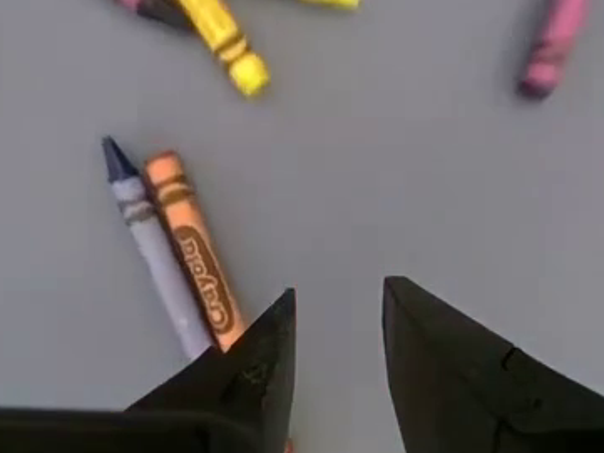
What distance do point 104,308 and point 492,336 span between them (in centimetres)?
9.9

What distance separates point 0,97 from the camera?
133 mm

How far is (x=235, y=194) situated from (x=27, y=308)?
0.062 meters

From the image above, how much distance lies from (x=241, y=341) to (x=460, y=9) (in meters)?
0.112

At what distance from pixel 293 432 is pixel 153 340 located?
4.5 centimetres

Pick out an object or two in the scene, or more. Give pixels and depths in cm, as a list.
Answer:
- orange crayon [191, 249]: 13.4 cm
- grey-blue crayon [149, 246]: 13.4 cm

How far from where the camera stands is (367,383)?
149 millimetres

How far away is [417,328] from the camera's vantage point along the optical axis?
0.275 feet

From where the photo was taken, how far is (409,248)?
147 mm

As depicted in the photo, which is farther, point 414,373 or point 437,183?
point 437,183

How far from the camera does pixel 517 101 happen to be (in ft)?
0.481

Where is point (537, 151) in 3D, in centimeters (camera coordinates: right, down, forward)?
(6.3, -2.0, 14.8)

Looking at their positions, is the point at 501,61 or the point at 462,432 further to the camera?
the point at 501,61

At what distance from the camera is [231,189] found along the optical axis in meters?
0.141

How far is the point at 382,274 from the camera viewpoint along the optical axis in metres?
0.147

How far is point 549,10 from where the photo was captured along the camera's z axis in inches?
5.55

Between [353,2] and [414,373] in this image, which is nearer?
[414,373]

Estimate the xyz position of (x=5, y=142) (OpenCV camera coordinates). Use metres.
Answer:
(-0.076, -0.021, 0.134)
